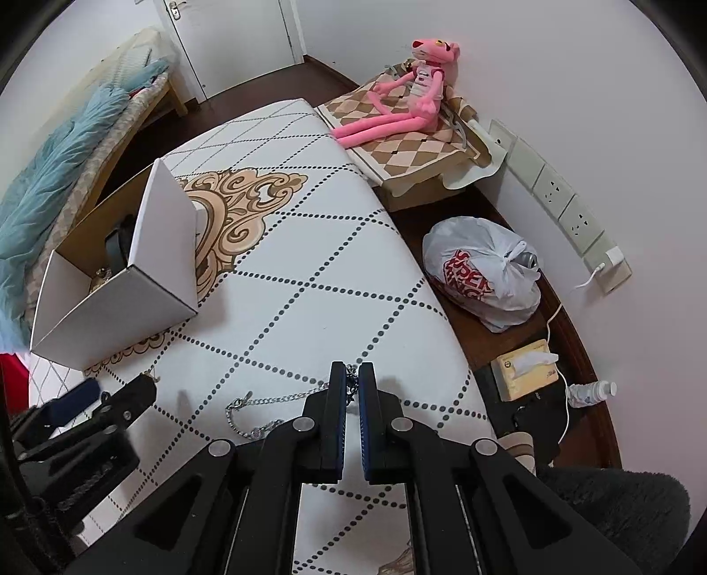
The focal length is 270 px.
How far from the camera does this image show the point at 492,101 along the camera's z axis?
1.411 feet

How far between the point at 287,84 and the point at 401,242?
192.7 centimetres

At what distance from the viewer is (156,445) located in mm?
138

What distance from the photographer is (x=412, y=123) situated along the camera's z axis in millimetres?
576

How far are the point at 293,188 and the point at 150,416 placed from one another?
8.62 inches

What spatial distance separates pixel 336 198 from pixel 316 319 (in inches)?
3.96

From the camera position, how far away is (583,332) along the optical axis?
0.446m

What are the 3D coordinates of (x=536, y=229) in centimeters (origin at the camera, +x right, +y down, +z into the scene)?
(42.7, -16.5, 50.9)

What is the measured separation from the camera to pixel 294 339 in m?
0.161

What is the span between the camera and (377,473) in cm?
6.2

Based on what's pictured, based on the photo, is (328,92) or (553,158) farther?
(328,92)

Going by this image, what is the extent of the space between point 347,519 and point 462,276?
442mm

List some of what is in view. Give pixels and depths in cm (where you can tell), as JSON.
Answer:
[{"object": "pink plush toy", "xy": [426, 105], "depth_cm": 46.2}, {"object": "silver chain bracelet", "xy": [265, 405]}, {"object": "white plastic bag", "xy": [484, 272], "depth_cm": 44.8}, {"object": "tissue box", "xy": [524, 369], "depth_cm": 45.2}]

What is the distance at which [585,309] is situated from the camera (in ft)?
1.398

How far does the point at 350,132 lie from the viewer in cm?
60.2

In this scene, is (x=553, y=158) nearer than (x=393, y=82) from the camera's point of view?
Yes

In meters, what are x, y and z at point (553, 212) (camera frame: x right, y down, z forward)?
(0.420, -0.183, 0.430)

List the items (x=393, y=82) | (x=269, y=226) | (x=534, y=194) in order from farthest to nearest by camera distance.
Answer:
(x=393, y=82), (x=534, y=194), (x=269, y=226)
